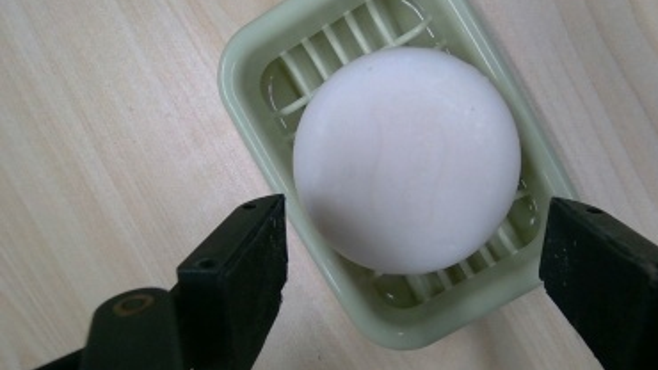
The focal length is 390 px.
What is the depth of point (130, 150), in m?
0.165
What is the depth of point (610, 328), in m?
0.073
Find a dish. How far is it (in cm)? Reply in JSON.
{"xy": [251, 57], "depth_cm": 12.7}
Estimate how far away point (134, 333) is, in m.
0.057
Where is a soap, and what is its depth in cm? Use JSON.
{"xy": [406, 159], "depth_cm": 10.4}
